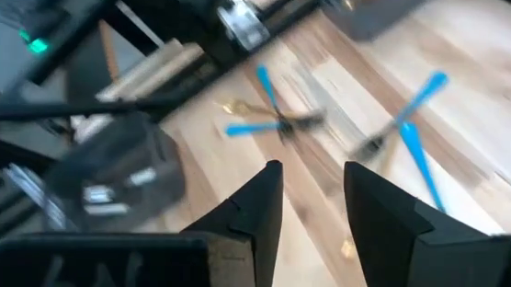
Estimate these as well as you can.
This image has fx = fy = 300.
Could you work out how far sideways the hand must move to line up with the blue handle seen at (x=409, y=132)?
Options: right 0.14m | left 0.14m
right 0.14m
With 0.5m more along my pointing direction, would I still be short of the blue handle seen at (x=409, y=132)?
Options: No | Yes
No
